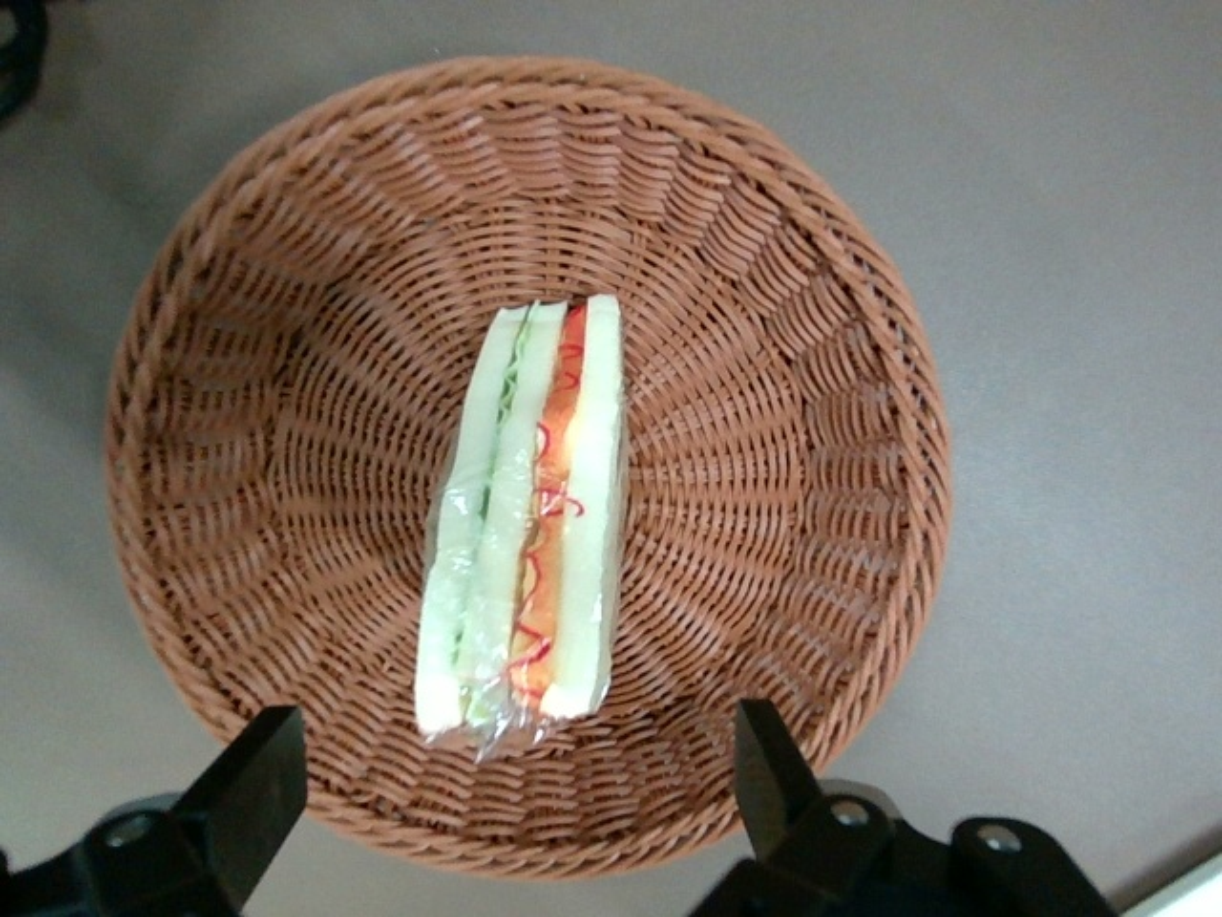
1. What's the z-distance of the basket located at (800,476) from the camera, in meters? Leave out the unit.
0.294
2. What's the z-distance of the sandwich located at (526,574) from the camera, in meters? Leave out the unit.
0.203
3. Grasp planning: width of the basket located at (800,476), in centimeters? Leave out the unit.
28.8
